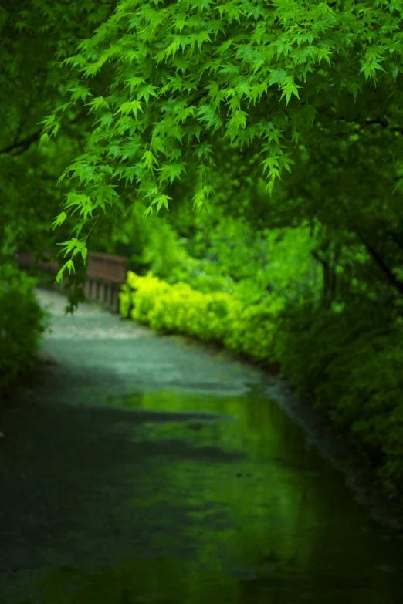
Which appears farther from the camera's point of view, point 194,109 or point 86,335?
point 86,335

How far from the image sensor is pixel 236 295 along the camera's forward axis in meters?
20.0

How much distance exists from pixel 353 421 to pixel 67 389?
5.07 m

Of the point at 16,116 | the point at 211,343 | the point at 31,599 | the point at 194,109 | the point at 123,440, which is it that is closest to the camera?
the point at 194,109

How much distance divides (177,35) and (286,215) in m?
6.92

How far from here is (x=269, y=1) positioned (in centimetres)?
597

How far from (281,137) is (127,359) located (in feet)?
44.8

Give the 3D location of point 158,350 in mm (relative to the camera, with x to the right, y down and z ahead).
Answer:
(-802, 910, 20141)

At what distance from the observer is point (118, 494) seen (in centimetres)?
969

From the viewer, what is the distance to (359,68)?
19.7ft

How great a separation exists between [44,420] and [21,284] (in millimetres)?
4622

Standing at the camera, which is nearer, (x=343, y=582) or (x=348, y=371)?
(x=343, y=582)

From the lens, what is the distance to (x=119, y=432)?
40.8 ft

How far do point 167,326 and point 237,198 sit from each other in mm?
10171

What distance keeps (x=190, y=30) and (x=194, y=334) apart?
1648 centimetres

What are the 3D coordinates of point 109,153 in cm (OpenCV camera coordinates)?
(-46, -74, 532)

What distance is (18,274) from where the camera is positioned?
15.4 metres

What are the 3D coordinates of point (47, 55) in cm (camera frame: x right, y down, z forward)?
(-132, -212, 925)

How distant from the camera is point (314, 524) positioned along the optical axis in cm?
889

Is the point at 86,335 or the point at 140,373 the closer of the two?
the point at 140,373

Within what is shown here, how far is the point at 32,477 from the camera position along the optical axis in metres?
10.2

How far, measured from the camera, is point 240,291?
65.0 ft

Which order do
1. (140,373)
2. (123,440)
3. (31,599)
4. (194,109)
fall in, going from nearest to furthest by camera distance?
(194,109), (31,599), (123,440), (140,373)
